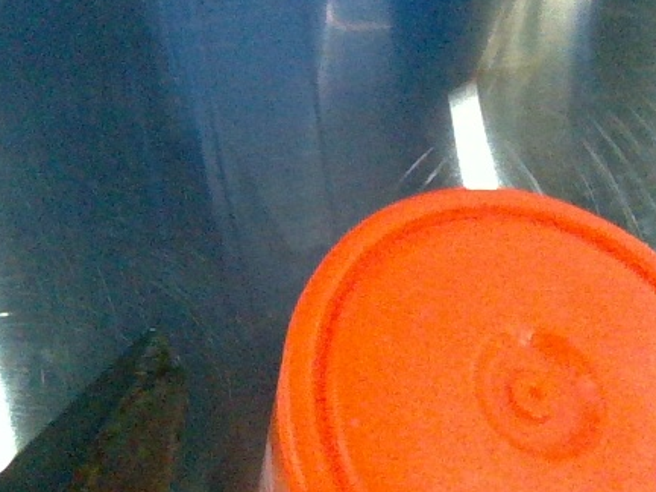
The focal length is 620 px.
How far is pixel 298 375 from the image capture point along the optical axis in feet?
0.213

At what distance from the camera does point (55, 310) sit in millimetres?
142

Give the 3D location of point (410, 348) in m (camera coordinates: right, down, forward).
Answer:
(0.009, 0.011, 0.066)

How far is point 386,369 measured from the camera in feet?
0.215

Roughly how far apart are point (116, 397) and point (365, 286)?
0.035 m

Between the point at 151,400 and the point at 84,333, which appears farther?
the point at 84,333

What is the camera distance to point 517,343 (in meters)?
0.066

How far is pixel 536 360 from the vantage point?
66mm

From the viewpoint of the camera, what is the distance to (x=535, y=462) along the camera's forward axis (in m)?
0.063

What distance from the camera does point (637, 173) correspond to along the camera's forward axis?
0.170 metres

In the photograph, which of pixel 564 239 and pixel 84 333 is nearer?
pixel 564 239

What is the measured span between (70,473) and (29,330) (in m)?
0.082

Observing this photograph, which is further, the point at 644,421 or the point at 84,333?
the point at 84,333

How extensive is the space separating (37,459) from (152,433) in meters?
0.016

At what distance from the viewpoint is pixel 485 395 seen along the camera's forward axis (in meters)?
0.065

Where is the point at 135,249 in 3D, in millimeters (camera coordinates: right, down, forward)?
(-49, 1, 155)

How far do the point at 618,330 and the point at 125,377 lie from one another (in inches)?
2.38

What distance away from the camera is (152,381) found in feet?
0.270

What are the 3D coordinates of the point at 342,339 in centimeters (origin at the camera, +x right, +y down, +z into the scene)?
(0.1, 1.0, 6.6)
